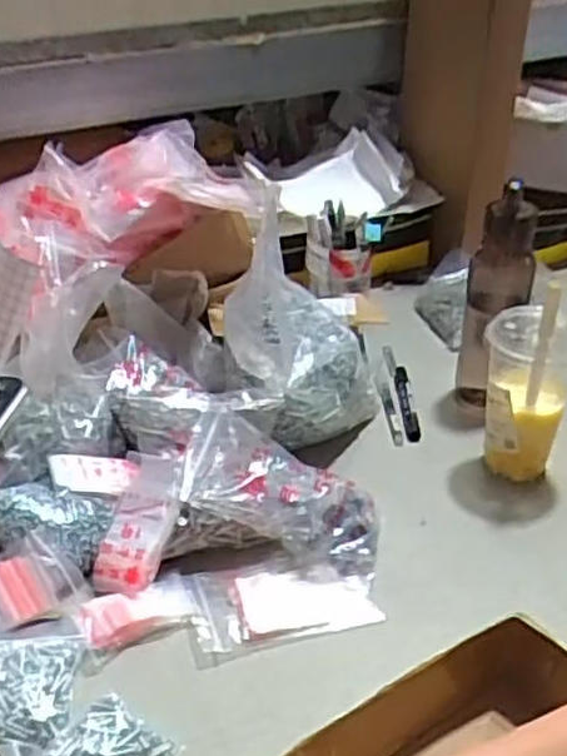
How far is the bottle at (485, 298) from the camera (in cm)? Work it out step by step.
Edges: (519, 179), (474, 407)
Actual size ~ 25.7 cm
Size in the image = sqrt((519 - 474)**2 + (407 - 179)**2) = 232 px
Focal length ~ 840 px
Depth = focal length * actual size / size in the image = 840 * 25.7 / 232 = 93.1 cm
